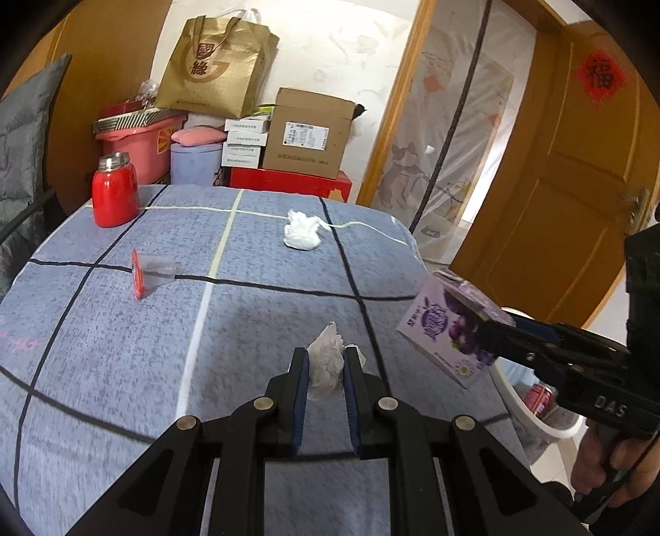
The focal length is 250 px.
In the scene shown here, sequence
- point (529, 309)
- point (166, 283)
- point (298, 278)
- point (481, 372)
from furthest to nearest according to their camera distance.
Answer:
point (529, 309) → point (298, 278) → point (166, 283) → point (481, 372)

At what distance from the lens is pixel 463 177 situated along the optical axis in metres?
1.20

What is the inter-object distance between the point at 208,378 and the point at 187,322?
58 millimetres

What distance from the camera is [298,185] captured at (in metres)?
0.75

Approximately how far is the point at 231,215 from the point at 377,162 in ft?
2.38

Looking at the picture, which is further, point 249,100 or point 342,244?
point 249,100

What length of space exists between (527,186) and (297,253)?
125.7 centimetres

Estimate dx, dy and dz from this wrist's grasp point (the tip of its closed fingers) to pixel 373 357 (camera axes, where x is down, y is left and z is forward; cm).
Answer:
(2.6, -4.1, 8.6)

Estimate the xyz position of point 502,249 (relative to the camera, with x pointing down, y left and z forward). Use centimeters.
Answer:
(-19.6, -89.1, 105.8)

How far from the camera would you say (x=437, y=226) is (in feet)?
4.60

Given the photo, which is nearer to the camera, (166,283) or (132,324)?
(132,324)

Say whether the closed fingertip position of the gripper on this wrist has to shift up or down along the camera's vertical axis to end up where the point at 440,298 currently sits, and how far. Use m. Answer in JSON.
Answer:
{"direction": "up", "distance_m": 0.028}

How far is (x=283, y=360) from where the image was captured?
0.19m

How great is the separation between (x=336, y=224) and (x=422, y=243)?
4.039 feet

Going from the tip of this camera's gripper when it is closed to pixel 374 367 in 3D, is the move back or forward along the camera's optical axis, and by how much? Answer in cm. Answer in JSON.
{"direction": "forward", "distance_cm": 7.7}

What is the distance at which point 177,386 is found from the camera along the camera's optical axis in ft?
0.49

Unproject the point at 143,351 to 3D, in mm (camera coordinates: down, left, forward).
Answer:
(50, 145, 158)

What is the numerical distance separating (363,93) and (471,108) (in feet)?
2.34

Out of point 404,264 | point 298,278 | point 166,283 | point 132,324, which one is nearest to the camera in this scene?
point 132,324

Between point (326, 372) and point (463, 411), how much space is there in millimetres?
154

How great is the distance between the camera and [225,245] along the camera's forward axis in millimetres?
289

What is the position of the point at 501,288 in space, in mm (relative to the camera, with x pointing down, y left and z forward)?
(3, -831, 1001)

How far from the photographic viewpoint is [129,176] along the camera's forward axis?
26.1 centimetres

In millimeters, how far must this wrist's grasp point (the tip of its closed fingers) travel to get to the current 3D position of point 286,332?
93

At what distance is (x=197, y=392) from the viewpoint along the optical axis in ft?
0.49

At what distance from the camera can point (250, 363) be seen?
183 mm

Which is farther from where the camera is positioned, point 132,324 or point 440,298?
point 132,324
